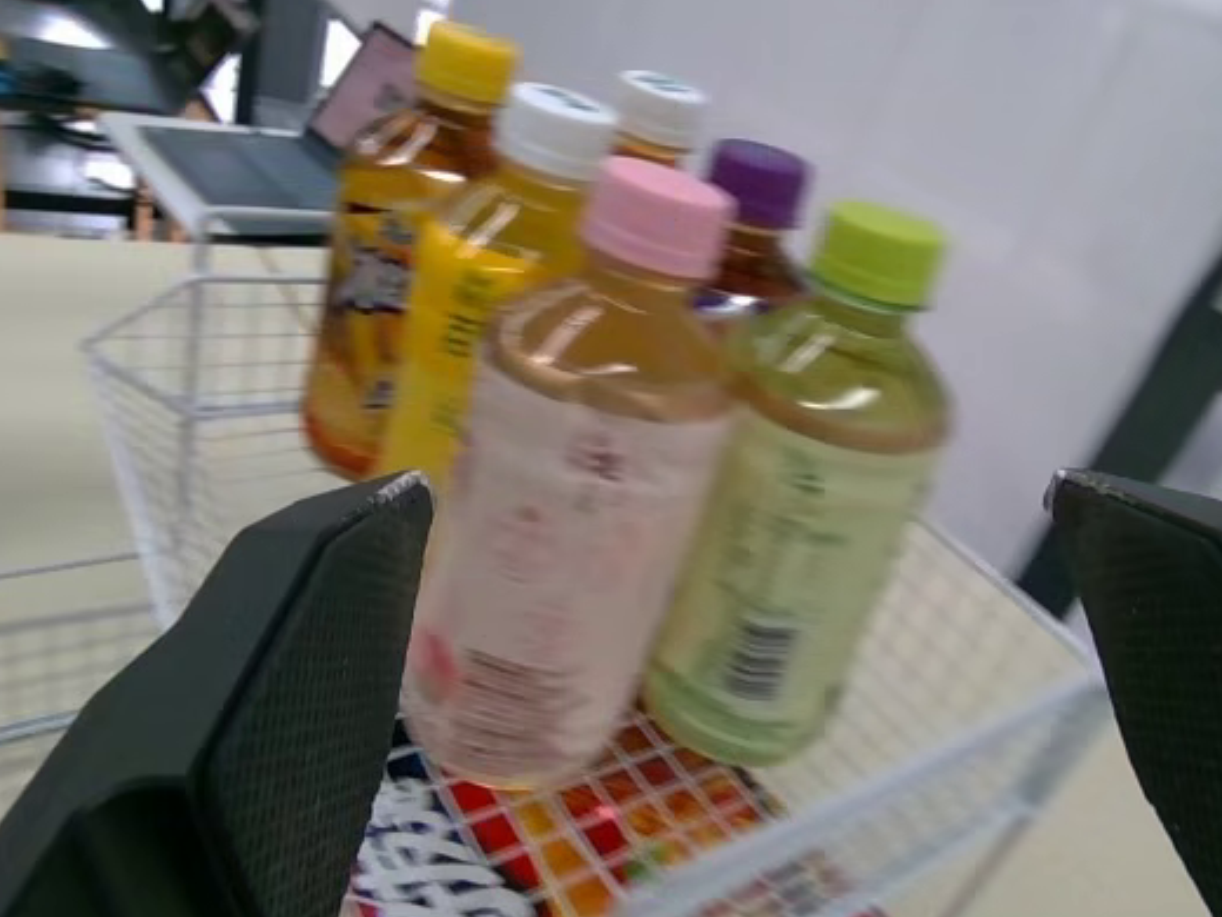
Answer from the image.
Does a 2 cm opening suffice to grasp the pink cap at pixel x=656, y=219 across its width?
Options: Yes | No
No
